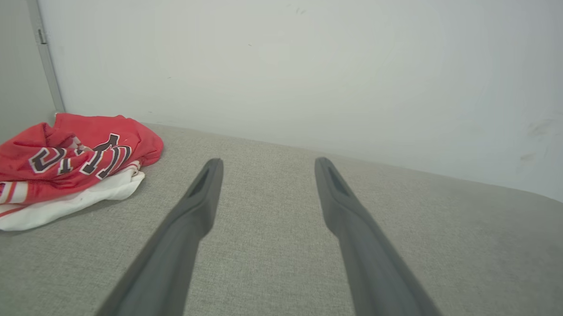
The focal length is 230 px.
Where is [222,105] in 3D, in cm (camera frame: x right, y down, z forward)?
(-16.5, -14.9, 64.9)

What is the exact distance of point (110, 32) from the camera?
564mm

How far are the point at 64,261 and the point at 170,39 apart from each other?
54.4 centimetres

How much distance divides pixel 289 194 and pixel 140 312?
0.29 meters

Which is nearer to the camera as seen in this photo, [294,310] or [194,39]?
[294,310]

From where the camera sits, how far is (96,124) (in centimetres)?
39.0

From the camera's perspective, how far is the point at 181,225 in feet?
0.24

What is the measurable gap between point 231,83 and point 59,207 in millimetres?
470

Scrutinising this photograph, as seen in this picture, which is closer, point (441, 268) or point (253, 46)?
point (441, 268)

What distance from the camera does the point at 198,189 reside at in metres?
0.09

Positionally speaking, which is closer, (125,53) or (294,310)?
(294,310)

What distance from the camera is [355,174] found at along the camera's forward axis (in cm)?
42.4

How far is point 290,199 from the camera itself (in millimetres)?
327

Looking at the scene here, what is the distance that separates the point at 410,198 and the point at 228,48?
52.2cm

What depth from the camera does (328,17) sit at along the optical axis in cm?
53.0

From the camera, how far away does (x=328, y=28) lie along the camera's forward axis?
54.0cm

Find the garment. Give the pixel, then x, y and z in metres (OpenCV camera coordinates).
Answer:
[70,165], at (-0.222, 0.008, 0.234)

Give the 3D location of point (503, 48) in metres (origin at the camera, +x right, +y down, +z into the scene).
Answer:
(0.547, -0.269, 0.543)
